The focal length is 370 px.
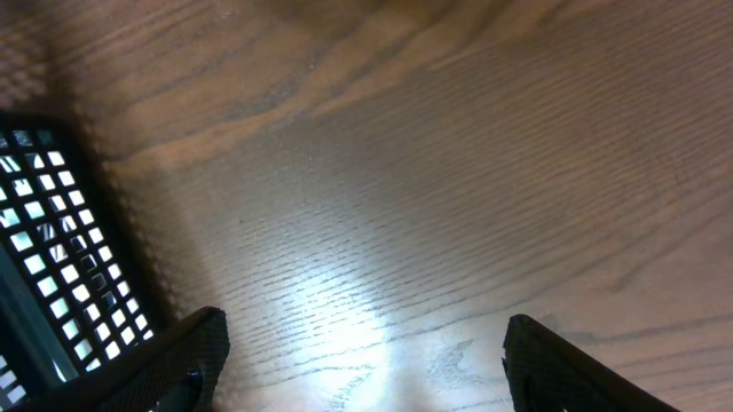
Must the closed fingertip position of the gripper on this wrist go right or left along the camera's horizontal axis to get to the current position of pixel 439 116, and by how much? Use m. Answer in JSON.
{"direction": "right", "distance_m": 0.046}

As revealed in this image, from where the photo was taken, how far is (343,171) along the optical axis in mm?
235

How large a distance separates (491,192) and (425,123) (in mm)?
62

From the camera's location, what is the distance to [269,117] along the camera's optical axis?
0.748 feet

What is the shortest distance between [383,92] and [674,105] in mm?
175

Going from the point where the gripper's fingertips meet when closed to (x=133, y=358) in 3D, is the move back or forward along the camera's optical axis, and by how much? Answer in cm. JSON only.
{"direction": "back", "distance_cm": 2.5}

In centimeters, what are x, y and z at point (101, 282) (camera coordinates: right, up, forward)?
(-15.3, -4.5, 21.5)

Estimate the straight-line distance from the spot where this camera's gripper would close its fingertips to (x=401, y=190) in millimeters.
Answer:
151

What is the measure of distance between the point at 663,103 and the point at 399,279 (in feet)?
0.639

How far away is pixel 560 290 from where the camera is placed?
252 millimetres

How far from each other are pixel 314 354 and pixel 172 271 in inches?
4.54

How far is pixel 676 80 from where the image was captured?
0.715 ft

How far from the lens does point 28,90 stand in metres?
0.227

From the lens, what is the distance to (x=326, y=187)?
23.8cm

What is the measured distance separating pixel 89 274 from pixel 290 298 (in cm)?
11.8

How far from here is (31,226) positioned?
181mm

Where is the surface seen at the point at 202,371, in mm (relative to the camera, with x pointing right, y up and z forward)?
(-37, -38, 84)

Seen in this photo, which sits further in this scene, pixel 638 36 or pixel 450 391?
pixel 450 391

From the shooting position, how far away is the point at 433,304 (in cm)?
25.7

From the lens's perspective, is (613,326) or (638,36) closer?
(638,36)

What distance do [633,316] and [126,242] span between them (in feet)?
1.151

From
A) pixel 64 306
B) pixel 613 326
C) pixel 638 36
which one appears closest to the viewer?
pixel 64 306

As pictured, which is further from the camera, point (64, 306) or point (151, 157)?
point (151, 157)

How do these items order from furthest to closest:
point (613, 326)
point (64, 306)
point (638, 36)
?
point (613, 326)
point (638, 36)
point (64, 306)

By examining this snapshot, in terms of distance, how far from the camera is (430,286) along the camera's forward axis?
0.253 metres

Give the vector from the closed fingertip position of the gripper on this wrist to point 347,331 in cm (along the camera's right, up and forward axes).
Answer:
(-1.1, -5.5, 16.8)

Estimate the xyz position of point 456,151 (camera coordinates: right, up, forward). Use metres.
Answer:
(0.058, 0.033, 0.231)
